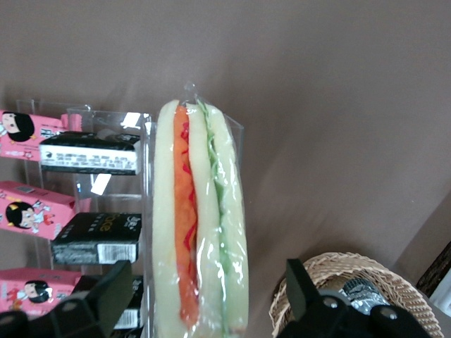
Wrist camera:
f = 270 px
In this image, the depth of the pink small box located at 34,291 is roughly 325 mm.
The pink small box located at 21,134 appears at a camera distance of 276 mm.
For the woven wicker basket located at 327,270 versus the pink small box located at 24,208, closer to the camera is the pink small box.
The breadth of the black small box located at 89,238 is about 69 mm.
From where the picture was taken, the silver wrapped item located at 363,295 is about 349 mm away.
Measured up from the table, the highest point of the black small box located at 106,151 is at 144 mm.
